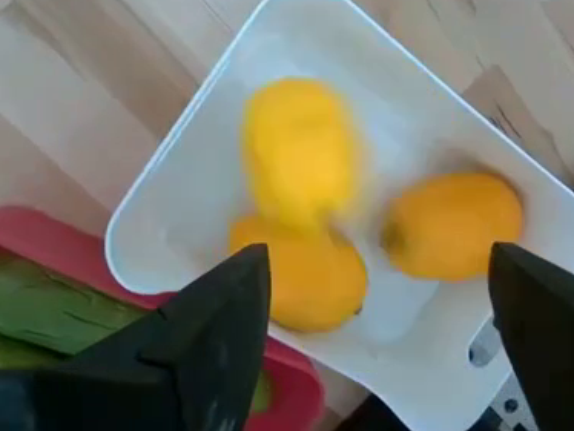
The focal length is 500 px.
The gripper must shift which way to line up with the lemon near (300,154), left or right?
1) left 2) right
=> 1)
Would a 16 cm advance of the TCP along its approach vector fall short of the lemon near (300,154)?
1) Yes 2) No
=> 2)
